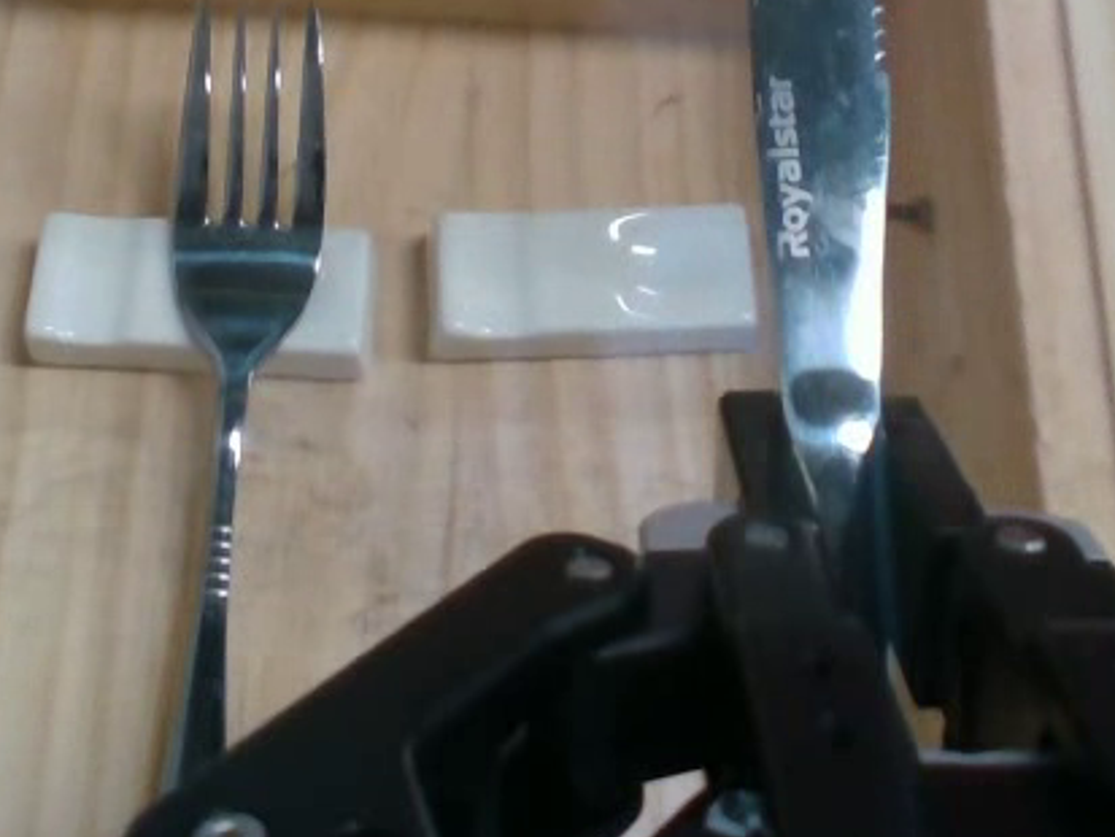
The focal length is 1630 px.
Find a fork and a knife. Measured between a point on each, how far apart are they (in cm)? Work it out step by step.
Fork: pixel (244, 282), depth ≈ 34.6 cm
Knife: pixel (803, 93), depth ≈ 17.9 cm
Difference across the image ≈ 9.5 cm
Depth difference = 34.6 − 17.9 = 16.7 cm
Straight-line distance = √(difference across the image² + depth difference²) = √(9.5² + 16.7²) = 19.2 cm
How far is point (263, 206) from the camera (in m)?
0.353
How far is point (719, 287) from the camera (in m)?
0.363
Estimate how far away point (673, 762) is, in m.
0.139
